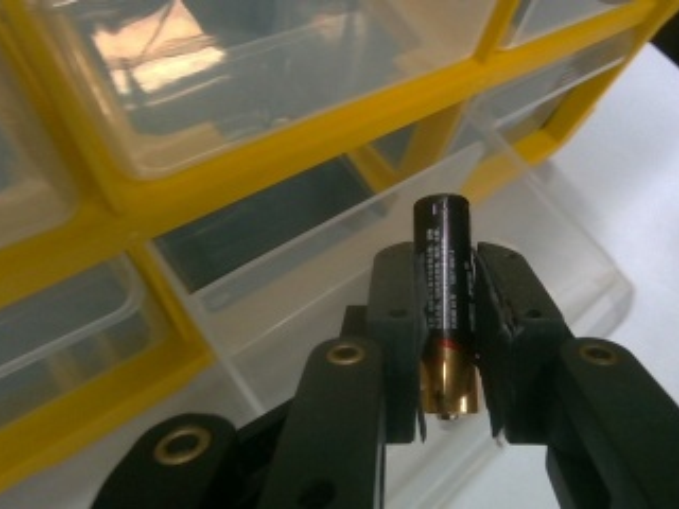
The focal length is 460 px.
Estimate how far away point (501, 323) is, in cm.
8.0
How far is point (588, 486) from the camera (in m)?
0.066
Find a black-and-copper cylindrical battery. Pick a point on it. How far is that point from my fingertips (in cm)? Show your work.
Where the fingertips would meet: at (440, 285), depth: about 11.4 cm
Black-and-copper cylindrical battery: at (442, 249), depth: about 10.6 cm
Ahead = object depth - fingertip depth = 10.6 - 11.4 = -0.8 cm
Right of the fingertips: about 0.0 cm
Down from the fingertips: about -0.9 cm
Straight-line distance = sqrt(ahead^2 + right^2 + down^2) = sqrt((-0.8)^2 + 0.0^2 + (-0.9)^2) = 1.2 cm
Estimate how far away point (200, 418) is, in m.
0.061
